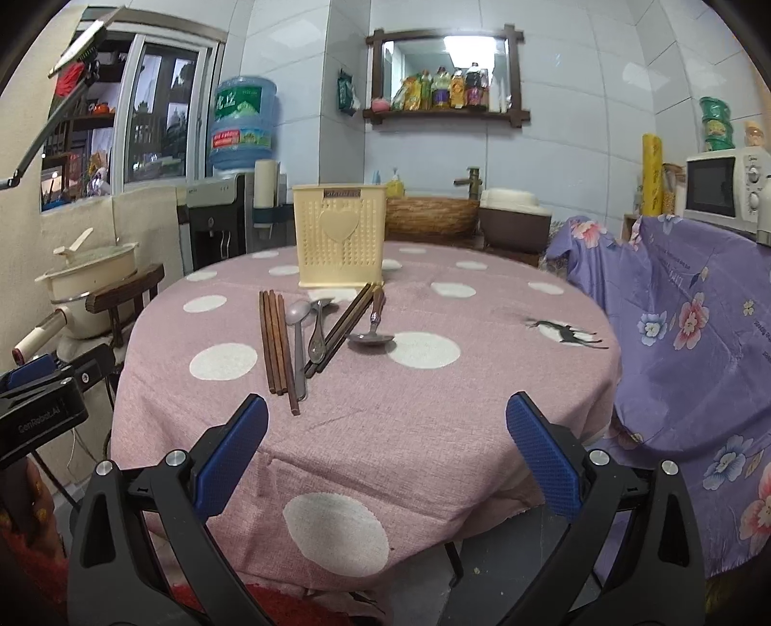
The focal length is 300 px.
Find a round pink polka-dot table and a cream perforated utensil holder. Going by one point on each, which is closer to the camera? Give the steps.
Round pink polka-dot table: at (482, 366), depth ≈ 24.6 cm
Cream perforated utensil holder: at (339, 236), depth ≈ 41.8 cm
Depths: 24.6 < 41.8
Answer: round pink polka-dot table
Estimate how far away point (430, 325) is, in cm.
32.4
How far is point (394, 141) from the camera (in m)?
1.247
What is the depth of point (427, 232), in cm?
95.1
